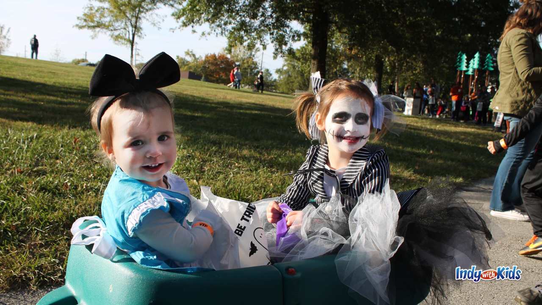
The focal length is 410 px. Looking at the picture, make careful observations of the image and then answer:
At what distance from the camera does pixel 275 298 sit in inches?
61.5

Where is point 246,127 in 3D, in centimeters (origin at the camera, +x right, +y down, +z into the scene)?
(-41, -43, 700)

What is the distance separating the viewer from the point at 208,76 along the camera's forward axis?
198 feet

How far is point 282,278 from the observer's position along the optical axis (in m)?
1.57

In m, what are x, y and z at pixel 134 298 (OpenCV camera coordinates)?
(-0.47, 0.50, 1.42)

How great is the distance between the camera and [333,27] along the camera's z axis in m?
15.3

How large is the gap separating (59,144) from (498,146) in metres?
4.16

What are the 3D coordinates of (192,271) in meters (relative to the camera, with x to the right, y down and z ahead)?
(-0.28, 0.43, 1.48)

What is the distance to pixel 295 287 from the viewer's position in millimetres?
1594

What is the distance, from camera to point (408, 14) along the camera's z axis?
12.2 m

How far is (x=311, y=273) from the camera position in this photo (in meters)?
1.65

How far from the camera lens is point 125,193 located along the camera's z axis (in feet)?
5.36

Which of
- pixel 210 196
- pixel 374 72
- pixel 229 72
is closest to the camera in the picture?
pixel 210 196

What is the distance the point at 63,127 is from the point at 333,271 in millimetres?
4831

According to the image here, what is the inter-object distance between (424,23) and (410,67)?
50.0ft

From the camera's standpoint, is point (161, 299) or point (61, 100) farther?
point (61, 100)

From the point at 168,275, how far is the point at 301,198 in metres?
1.30

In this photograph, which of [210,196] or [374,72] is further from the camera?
[374,72]

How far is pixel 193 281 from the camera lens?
56.5 inches

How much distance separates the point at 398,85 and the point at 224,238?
44401 millimetres

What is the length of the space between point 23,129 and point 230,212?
393cm

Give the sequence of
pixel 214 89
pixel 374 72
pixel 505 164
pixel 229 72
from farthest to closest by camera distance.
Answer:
pixel 229 72 → pixel 374 72 → pixel 214 89 → pixel 505 164
